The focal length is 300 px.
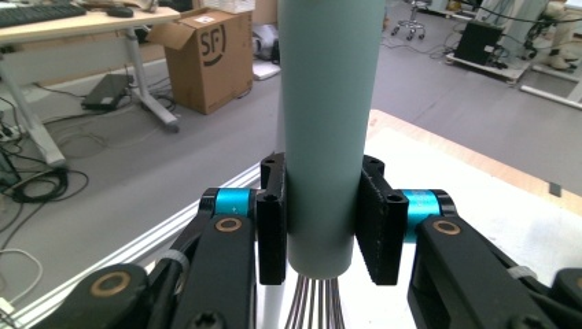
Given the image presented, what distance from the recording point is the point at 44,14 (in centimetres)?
111.2

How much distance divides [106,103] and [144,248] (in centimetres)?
170.4

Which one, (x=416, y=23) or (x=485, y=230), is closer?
(x=485, y=230)

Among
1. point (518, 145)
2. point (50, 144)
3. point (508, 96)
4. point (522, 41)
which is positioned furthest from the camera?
point (522, 41)

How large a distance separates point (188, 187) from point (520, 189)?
125.1 cm

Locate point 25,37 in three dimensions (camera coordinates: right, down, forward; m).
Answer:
(-0.902, -0.431, 1.005)

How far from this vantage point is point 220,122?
6.105 ft

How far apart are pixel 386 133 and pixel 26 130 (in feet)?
6.045

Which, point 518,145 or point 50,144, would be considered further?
point 518,145

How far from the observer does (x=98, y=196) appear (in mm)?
1316

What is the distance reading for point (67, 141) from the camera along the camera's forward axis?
1.588 m

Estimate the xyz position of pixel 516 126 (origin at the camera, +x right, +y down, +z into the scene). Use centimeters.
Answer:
(163.9, -27.5, 214.7)

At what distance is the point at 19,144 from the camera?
1516mm

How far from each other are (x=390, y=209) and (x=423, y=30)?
4.320 metres

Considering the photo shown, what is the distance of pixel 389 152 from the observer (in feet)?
2.212

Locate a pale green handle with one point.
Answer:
[328, 124]

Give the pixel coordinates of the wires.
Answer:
[316, 305]

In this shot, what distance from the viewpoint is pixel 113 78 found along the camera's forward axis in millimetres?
2059

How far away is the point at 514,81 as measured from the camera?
2.785 m
